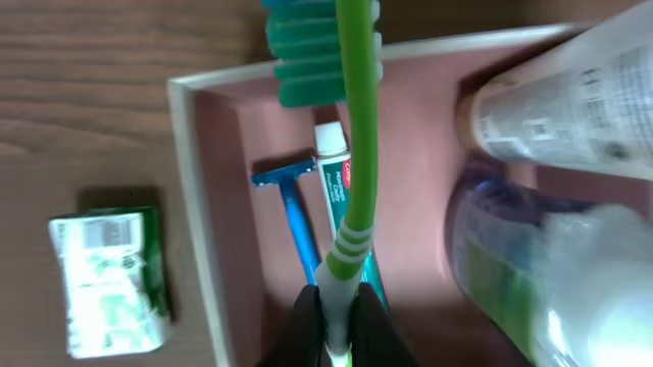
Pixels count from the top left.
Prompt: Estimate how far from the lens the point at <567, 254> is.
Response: 11.9 cm

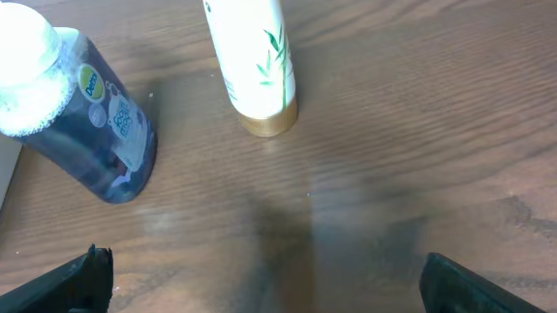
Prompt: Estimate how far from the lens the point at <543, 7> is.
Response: 28.0 cm

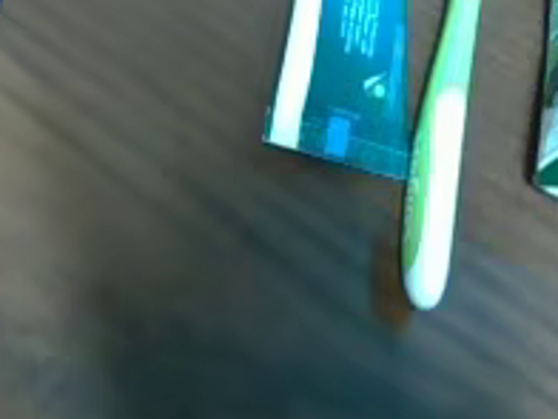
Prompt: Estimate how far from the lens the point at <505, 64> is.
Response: 23.1 cm

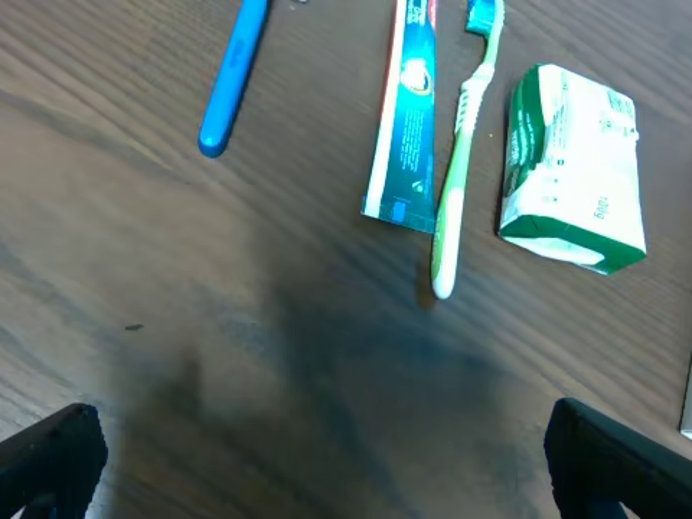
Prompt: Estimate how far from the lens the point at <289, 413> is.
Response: 16.6 cm

